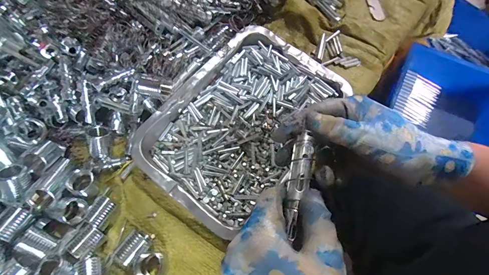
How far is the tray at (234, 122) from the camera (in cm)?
37.0
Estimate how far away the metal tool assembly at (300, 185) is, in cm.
23.7
